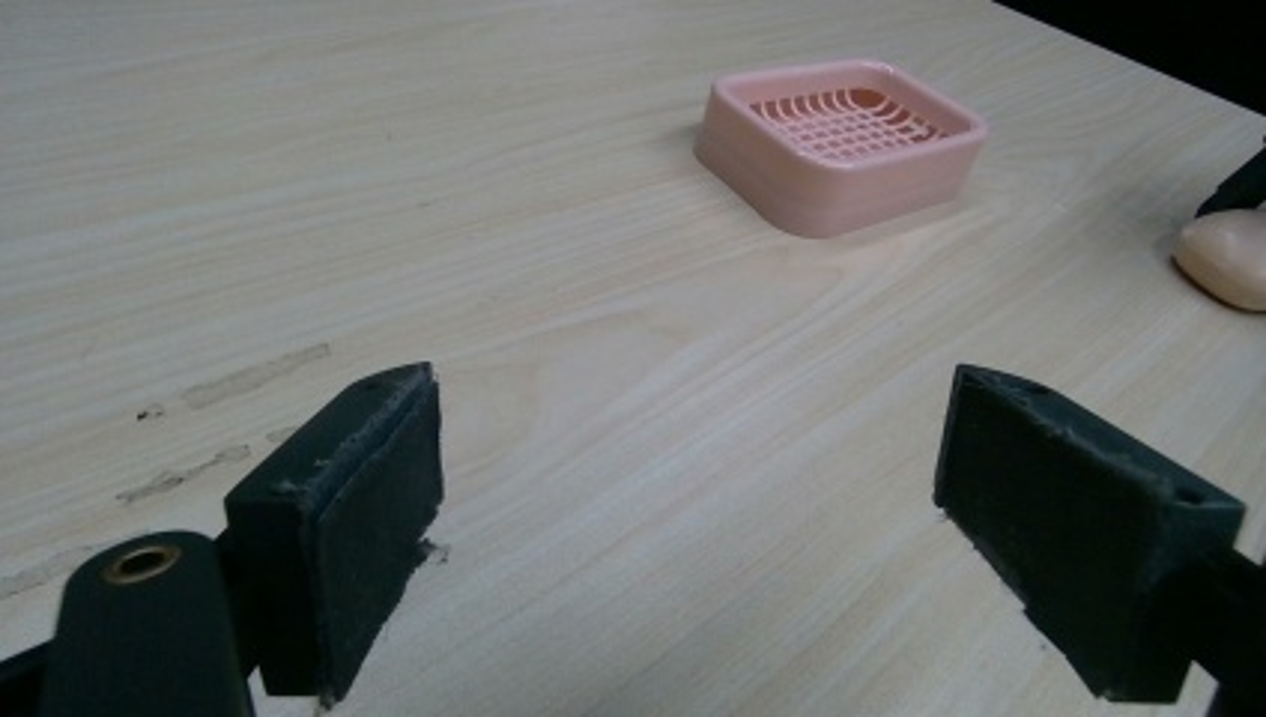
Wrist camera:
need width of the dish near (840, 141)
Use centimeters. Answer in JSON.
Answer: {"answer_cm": 12.8}
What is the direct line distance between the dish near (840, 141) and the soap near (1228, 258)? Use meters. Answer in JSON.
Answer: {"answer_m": 0.178}
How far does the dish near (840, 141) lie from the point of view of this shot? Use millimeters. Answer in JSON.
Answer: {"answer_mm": 303}
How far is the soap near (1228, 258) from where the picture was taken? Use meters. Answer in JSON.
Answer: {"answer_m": 0.287}
